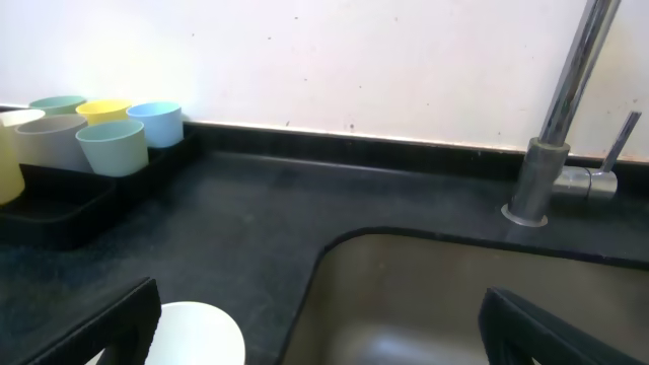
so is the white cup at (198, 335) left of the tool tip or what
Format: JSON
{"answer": true}

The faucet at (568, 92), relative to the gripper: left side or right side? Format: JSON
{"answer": "right"}

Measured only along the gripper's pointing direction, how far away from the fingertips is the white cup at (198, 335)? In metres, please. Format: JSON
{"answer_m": 0.043}

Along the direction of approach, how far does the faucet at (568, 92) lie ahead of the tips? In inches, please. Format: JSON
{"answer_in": 10.0}

